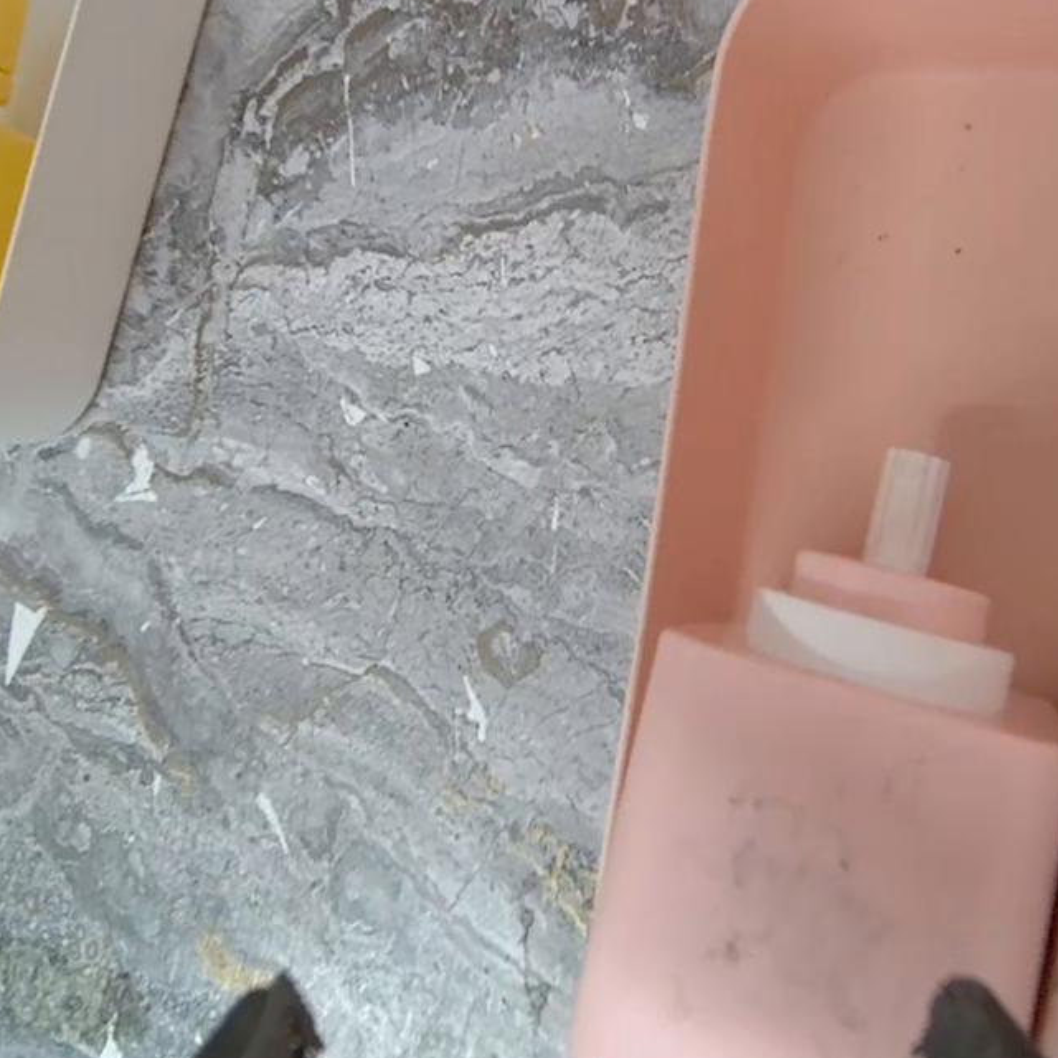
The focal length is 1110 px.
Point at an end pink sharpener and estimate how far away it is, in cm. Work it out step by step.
Location: (842, 789)
Opposite edges: (616, 810), (1050, 906)
Apparent size = √((1050 − 616)² + (906 − 810)²) = 444 px
Physical size ≈ 5.2 cm
Distance = focal length × physical size / apparent size = 1110 × 5.2 / 444 = 13.0 cm
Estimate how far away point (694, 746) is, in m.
0.138
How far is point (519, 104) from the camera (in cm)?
24.8
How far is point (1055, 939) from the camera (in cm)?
12.9
